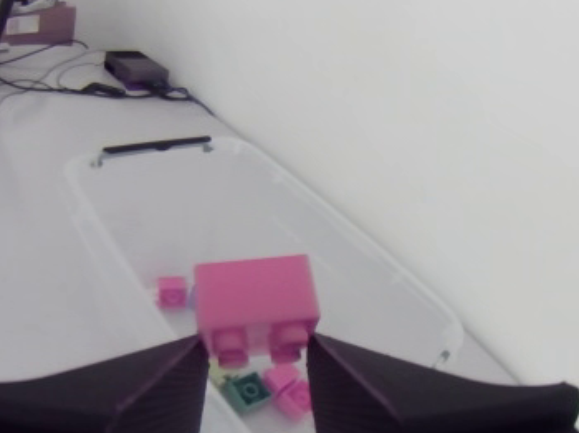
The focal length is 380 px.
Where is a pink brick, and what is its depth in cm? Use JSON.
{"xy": [257, 301], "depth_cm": 9.3}
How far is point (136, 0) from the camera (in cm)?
107.4
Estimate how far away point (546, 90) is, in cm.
35.2
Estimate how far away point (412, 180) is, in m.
0.55
